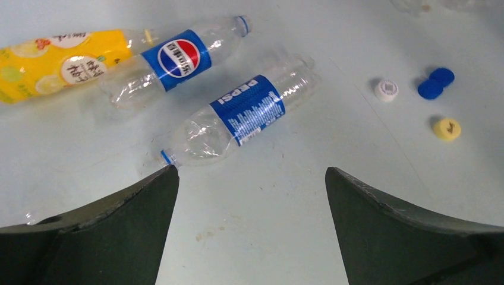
### If the robot shifts sideways to the camera's right, does it go away from or toward the white cap seen at column 387, row 88?
toward

### If the image were mistakenly rotated 180 degrees, which side of centre would the yellow cap seen at column 447, row 129 land on, left or right?
left

### Using column numbers that increase to the right, is the column of the Pepsi bottle seen at column 197, row 50 the bigger number compared with the blue cap seen at column 431, row 87?
no

### Horizontally in the camera view, the space between the Pepsi bottle seen at column 197, row 50 and the yellow cap seen at column 447, row 129 lies on which side of the yellow cap seen at column 447, row 129, left or right?
left

### If the goal is to get the white cap seen at column 387, row 88 farther from the photo's vertical midline, should I tap its left or right side?
left

